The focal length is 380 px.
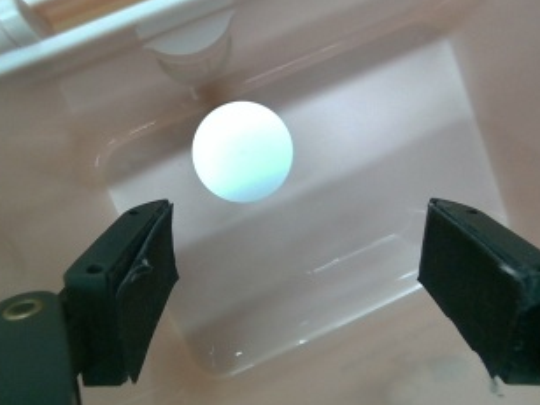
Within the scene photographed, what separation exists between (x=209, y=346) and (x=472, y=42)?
0.22 meters

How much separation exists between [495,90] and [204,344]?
0.21 metres

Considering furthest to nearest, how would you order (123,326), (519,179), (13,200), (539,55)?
(519,179) > (539,55) > (13,200) > (123,326)

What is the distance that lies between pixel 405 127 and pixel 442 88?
0.03 metres

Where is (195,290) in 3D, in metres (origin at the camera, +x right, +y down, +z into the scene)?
(-0.042, 0.049, 0.212)

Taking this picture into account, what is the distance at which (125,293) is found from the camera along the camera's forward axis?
7.1 centimetres

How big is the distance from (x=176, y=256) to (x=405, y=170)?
13.8 cm

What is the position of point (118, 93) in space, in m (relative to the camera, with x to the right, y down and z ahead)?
(-0.067, -0.048, 0.164)

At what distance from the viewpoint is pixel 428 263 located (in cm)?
10.0

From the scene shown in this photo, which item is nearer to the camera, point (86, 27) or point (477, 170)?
point (86, 27)

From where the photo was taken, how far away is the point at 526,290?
0.224 feet

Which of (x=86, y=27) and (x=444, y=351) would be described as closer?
(x=86, y=27)

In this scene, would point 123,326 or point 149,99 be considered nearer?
point 123,326

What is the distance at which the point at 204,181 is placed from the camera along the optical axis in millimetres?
152

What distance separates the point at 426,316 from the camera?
211 millimetres

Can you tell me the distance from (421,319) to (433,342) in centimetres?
2.1

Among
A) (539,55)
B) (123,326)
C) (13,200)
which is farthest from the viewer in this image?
(539,55)

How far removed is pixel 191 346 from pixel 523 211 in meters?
0.20

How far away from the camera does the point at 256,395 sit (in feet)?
0.66

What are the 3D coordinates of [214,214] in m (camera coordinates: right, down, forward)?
(-0.030, 0.007, 0.208)

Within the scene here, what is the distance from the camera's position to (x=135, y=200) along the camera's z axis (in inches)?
7.89

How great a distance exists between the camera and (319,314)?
8.82 inches

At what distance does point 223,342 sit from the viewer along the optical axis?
0.22 m
